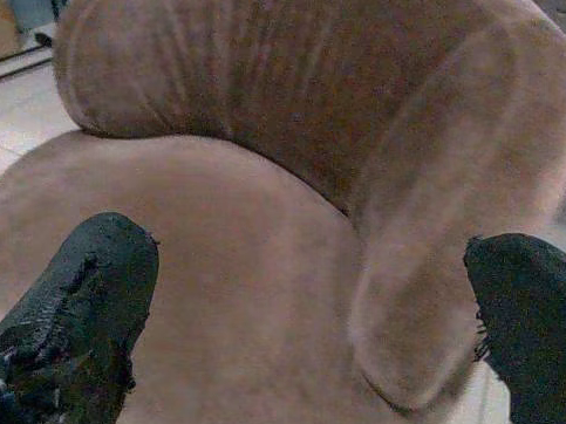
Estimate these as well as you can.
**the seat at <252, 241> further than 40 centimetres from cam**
Yep.

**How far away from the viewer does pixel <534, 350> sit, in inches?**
3.2

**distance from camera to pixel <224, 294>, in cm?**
59.7

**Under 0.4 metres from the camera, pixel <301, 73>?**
Nope.

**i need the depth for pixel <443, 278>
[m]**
0.427

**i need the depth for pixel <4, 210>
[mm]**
700

